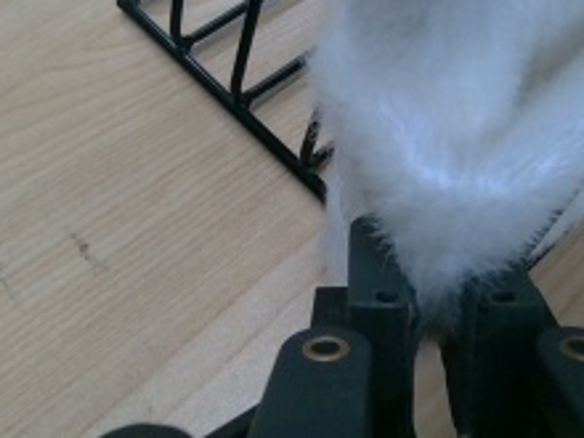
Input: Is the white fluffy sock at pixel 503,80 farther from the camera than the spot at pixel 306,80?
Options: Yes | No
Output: No
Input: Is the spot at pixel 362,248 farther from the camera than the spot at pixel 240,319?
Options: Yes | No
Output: No
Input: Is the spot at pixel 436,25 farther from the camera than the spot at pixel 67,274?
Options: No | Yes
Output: No
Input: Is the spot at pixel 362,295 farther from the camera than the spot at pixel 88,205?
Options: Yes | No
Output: No
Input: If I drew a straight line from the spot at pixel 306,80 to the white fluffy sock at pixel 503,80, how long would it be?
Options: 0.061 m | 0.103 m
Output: 0.103 m
